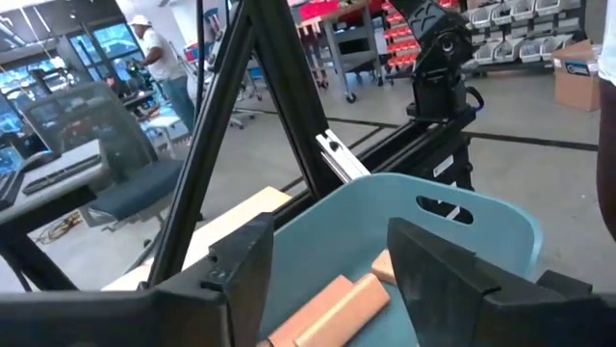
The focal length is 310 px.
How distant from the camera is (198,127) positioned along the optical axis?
25.9 cm

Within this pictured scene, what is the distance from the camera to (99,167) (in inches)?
28.86

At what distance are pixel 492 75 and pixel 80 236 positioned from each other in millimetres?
3990

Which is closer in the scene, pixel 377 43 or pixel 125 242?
pixel 125 242

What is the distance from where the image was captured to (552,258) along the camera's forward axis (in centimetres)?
116.1

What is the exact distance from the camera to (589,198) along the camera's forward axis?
1360mm

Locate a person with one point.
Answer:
[159, 58]

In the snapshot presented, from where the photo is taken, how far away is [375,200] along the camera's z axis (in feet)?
0.86

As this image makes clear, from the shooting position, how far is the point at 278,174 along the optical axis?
93.75 inches

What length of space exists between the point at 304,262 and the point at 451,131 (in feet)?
1.00

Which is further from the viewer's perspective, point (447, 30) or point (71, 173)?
point (71, 173)

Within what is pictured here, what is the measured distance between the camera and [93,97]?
6.082 feet

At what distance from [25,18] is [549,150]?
16.001 ft

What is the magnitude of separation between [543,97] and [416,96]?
2470 mm

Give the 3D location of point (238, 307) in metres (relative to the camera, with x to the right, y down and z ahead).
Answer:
(-0.015, 0.028, 0.065)

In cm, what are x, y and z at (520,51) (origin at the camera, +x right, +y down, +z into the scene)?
(157.6, -94.0, 232.0)

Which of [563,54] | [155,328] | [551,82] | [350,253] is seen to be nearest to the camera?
[155,328]

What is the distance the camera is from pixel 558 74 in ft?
6.61
